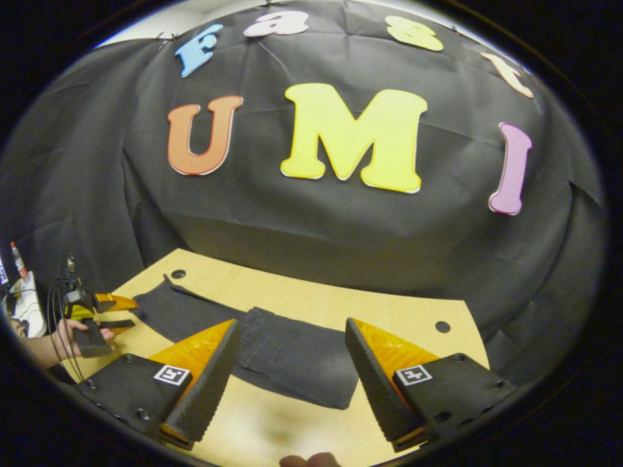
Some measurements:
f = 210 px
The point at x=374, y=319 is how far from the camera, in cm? 49 cm
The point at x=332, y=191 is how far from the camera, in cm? 50 cm
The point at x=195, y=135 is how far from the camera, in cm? 50 cm
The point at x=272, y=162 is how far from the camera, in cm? 50 cm
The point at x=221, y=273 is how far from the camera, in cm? 63 cm
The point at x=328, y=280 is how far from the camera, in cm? 63 cm
